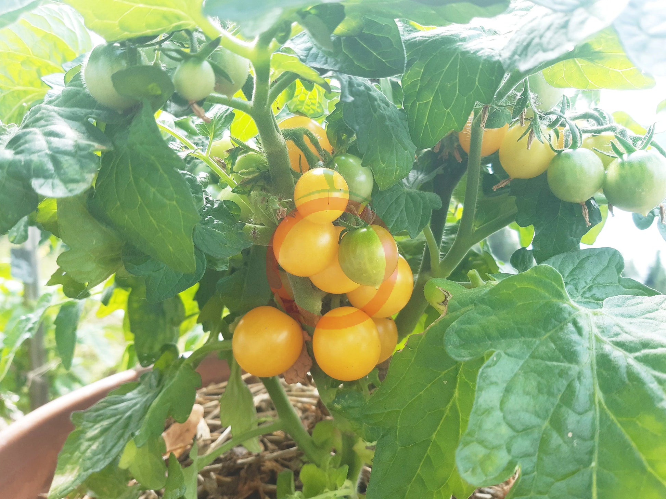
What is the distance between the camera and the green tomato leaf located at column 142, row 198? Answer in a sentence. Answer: Its depth is about 21.3 centimeters.
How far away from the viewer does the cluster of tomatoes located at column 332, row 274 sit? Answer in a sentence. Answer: The cluster of tomatoes located at column 332, row 274 sits about 25.7 centimeters away.
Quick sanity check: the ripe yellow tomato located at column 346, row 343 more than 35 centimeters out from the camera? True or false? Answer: false
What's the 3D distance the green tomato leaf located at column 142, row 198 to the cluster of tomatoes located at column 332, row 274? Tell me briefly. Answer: 8.2 centimeters or so.
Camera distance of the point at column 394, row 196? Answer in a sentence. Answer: The camera is 25.8 centimeters from the point at column 394, row 196.
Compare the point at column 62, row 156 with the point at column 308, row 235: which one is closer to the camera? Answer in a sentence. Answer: Pretty sure it's the point at column 62, row 156.
